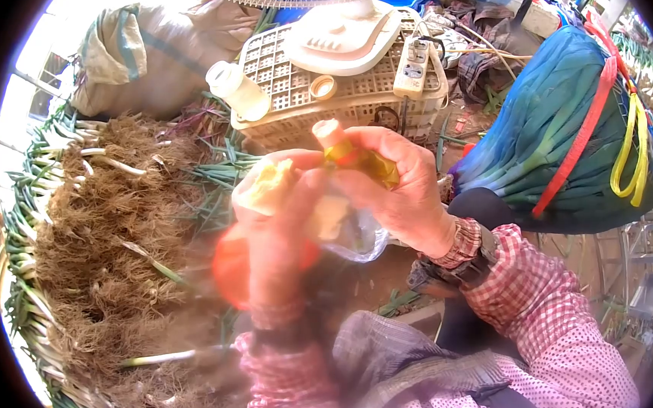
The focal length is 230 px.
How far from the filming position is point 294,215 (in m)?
0.173

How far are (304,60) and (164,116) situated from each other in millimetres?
776

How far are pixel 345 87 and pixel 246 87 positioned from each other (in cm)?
22.0

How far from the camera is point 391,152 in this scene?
0.173 metres

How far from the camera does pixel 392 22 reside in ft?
1.376

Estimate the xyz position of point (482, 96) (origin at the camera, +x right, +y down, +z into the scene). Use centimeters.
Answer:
(55.6, -40.1, 64.1)

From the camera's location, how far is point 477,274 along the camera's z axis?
0.185 metres

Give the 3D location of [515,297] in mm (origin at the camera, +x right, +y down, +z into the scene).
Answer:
(201, 100, 174)

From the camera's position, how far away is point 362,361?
0.305 metres

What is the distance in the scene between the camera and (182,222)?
2.513 ft

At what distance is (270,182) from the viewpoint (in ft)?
0.534

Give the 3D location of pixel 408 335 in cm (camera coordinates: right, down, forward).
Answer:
(16.5, 27.1, 40.1)

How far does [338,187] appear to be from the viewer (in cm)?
17.2

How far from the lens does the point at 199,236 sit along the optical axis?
2.663ft
